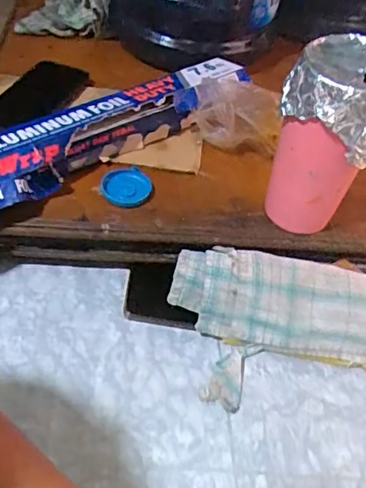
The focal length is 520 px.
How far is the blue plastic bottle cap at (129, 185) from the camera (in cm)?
58.3
